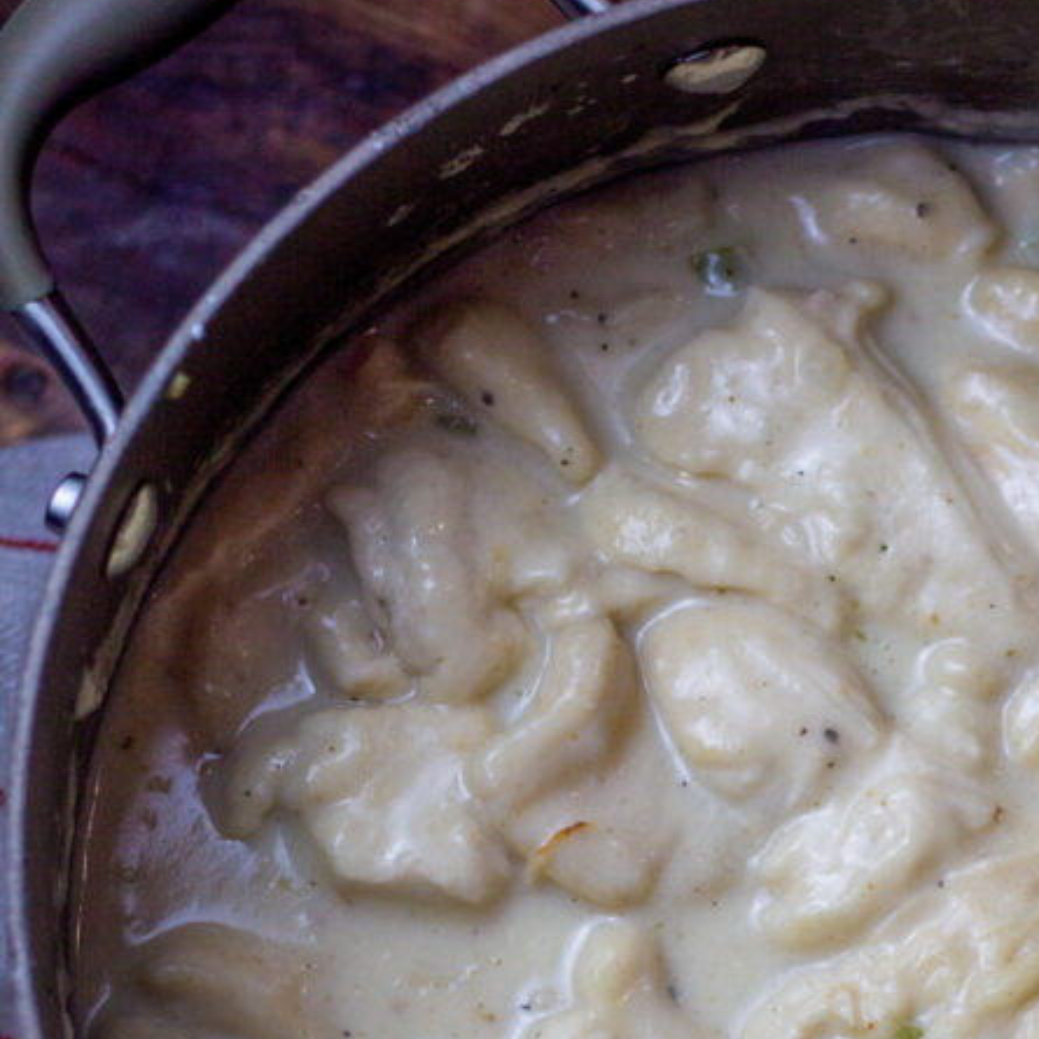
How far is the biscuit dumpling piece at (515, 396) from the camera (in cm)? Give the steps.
Opposite edges: (435, 327), (599, 458)
Real size ≈ 3.1 cm
Size in the image = √((599 - 435)² + (458 - 327)²) = 210 px
Focal length ≈ 4500 px
Distance from the camera = focal length · real size / size in the image = 4500 · 3.1 / 210 = 66.4 cm
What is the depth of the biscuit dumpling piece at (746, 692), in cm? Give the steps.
Opposite edges: (683, 602), (815, 799)
Real size ≈ 3.4 cm
Size in the image = √((815 - 683)² + (799 - 602)²) = 237 px
Distance from the camera = focal length · real size / size in the image = 4500 · 3.4 / 237 = 64.6 cm
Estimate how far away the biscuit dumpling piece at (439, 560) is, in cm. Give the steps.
Opposite edges: (389, 457), (472, 703)
Real size ≈ 3.7 cm
Size in the image = √((472 - 389)² + (703 - 457)²) = 260 px
Distance from the camera = focal length · real size / size in the image = 4500 · 3.7 / 260 = 64.0 cm
